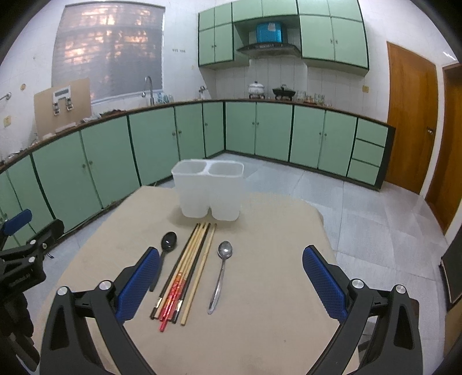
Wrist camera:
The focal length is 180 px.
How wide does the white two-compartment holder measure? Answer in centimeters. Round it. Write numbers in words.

Fifteen centimetres.

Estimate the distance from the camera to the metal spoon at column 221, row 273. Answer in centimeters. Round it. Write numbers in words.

Twenty-nine centimetres.

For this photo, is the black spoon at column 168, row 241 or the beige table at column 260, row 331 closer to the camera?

The beige table.

